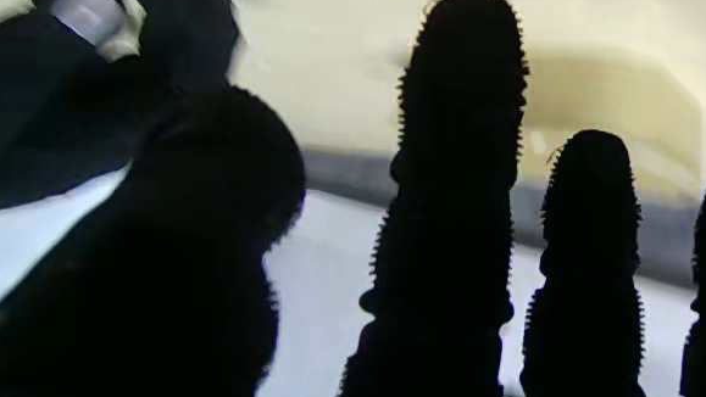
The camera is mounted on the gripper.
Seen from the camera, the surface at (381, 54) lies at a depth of 33.3 cm.
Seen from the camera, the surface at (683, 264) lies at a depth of 53.5 cm.
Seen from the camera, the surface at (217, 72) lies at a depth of 28.1 cm.
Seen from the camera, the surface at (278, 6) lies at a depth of 30.7 cm.
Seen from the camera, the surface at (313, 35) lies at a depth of 33.3 cm.
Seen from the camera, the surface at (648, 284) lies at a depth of 55.4 cm.
